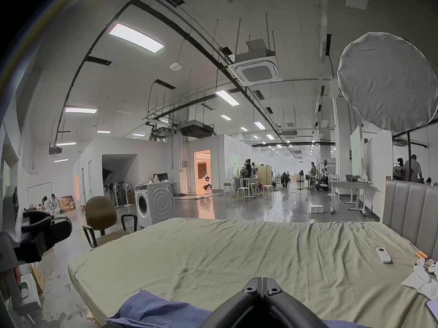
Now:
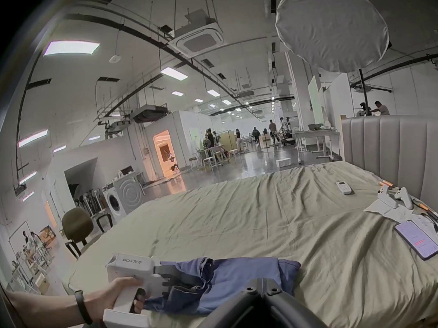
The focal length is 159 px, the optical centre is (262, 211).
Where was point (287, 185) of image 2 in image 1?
[327, 242]
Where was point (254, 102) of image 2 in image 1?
[295, 142]
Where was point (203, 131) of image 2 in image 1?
[243, 160]
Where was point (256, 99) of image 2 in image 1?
[298, 139]
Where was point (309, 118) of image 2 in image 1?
[346, 167]
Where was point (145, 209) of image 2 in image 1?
[175, 226]
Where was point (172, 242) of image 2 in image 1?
[203, 277]
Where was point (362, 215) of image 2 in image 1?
[399, 289]
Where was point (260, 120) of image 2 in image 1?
[297, 160]
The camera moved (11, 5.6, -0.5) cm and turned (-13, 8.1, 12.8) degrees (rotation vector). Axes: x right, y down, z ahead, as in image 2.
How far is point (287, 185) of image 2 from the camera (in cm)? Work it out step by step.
Match in image 1: (327, 242)
Lens distortion: too large to triangulate
Estimated depth ~ 89.1 cm
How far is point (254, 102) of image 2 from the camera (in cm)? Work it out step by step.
Match in image 1: (295, 142)
Lens distortion: too large to triangulate
Estimated depth ~ 665.5 cm
